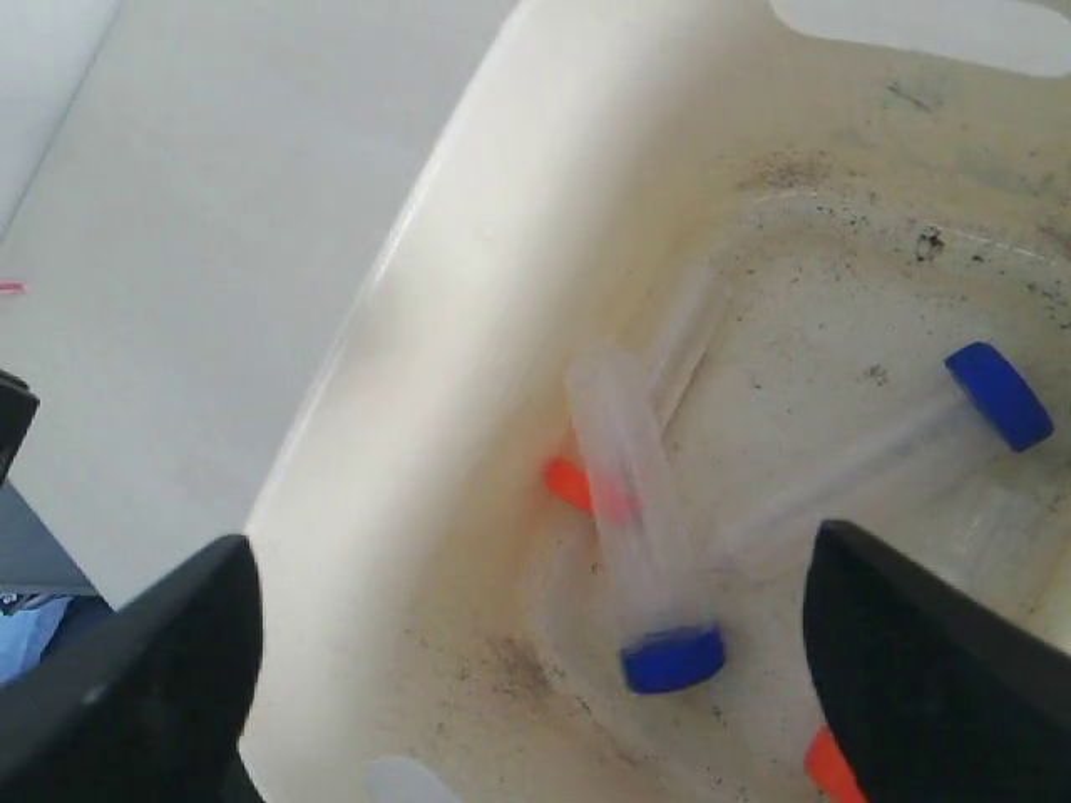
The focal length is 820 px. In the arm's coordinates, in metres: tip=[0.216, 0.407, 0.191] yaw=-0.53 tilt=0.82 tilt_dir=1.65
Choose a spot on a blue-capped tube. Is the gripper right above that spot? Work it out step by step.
Blue-capped tube: at (643, 534)
Going straight down, the gripper lands at: (814, 608)
Offset right in the picture ≈ -0.059 m
Offset up in the picture ≈ 0.026 m
Picture right, in the arm's axes = (cos(yaw), sin(yaw)) = (cos(-0.53), sin(-0.53)) = (0.863, -0.506)
Picture up, in the arm's axes = (-sin(yaw), cos(yaw)) = (0.506, 0.863)
Move = offset right × picture right + offset up × picture up = -0.059 × (0.863, -0.506) + 0.026 × (0.506, 0.863) = (-0.038, 0.052) m
Goal = tip + move = (0.216, 0.407) + (-0.038, 0.052) = (0.178, 0.459) m
Length of the move = √((-0.038)² + 0.052²) = 0.064 m
Lined up (within 0.02 m)? 0.064 ≥ 0.02, so no
